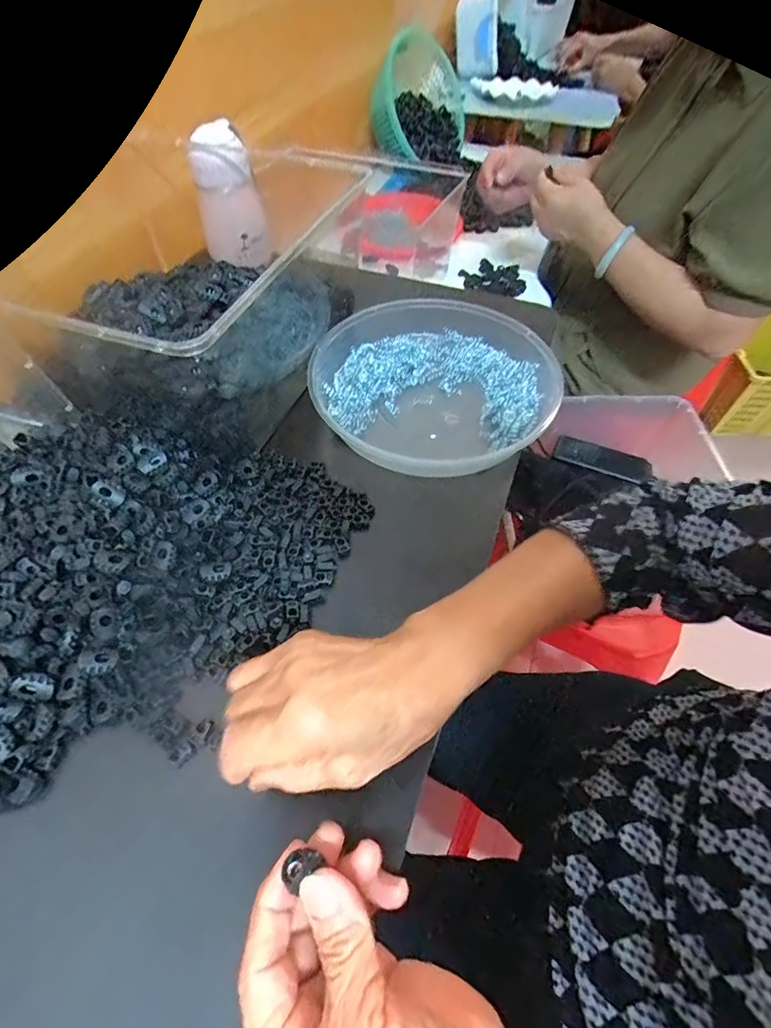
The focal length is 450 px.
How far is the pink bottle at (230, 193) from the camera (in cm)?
52.3
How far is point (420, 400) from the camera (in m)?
0.43
